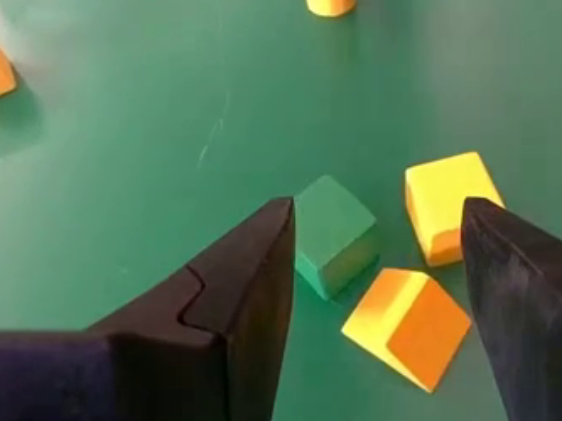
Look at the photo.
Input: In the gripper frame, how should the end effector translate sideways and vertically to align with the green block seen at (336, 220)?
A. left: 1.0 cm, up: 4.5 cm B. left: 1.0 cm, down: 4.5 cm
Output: B
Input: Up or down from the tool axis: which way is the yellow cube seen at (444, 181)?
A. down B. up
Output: A
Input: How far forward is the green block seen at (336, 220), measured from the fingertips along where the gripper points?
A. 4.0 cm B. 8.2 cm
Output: B
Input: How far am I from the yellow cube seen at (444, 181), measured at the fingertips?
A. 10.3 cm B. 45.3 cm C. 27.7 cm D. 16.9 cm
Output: A
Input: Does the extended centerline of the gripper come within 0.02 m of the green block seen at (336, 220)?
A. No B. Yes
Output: A
